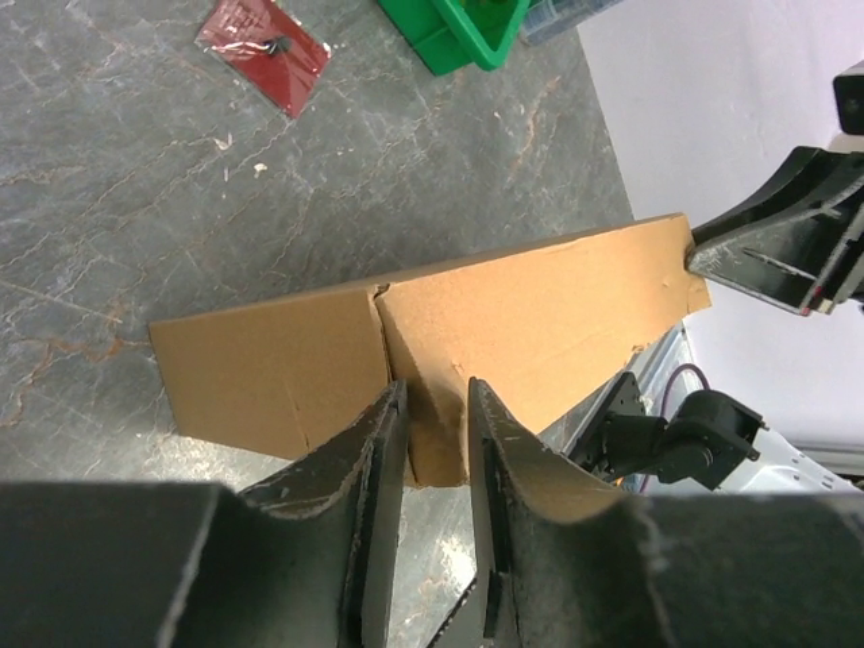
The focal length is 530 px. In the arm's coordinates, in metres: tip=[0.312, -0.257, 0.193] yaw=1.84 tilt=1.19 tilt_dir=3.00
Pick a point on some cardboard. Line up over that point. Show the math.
Cardboard: pixel (544, 317)
Going straight down, the gripper lands at: (421, 394)
Gap right in the picture ≈ 0.071 m
Gap up in the picture ≈ 0.030 m
Picture right, in the arm's axes = (cos(yaw), sin(yaw)) = (cos(1.84), sin(1.84)) = (-0.266, 0.964)
Picture up, in the arm's axes = (-sin(yaw), cos(yaw)) = (-0.964, -0.266)
Move = gap right × picture right + gap up × picture up = 0.071 × (-0.266, 0.964) + 0.030 × (-0.964, -0.266) = (-0.048, 0.060) m
New position = tip + move = (0.312, -0.257) + (-0.048, 0.060) = (0.264, -0.197) m
Length of the move = √((-0.048)² + 0.060²) = 0.077 m
Lined up before moving (within 0.02 m)? 0.077 ≥ 0.02, so no
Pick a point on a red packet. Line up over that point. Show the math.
Red packet: pixel (253, 34)
Going straight down, the gripper lands at: (421, 394)
Gap right in the picture ≈ 0.019 m (measured parallel to the ground, though from here the point appears left of the landing spot)
Gap up in the picture ≈ 0.223 m
Picture right, in the arm's axes = (cos(yaw), sin(yaw)) = (cos(1.84), sin(1.84)) = (-0.266, 0.964)
Picture up, in the arm's axes = (-sin(yaw), cos(yaw)) = (-0.964, -0.266)
Move = gap right × picture right + gap up × picture up = 0.019 × (-0.266, 0.964) + 0.223 × (-0.964, -0.266) = (-0.220, -0.041) m
New position = tip + move = (0.312, -0.257) + (-0.220, -0.041) = (0.092, -0.298) m
Length of the move = √((-0.220)² + (-0.041)²) = 0.224 m
Lined up before moving (within 0.02 m)? 0.224 ≥ 0.02, so no
